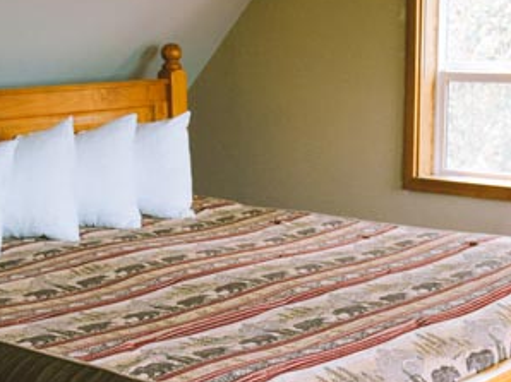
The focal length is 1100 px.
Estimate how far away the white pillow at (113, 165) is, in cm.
378.3
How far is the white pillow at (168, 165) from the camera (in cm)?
394.1
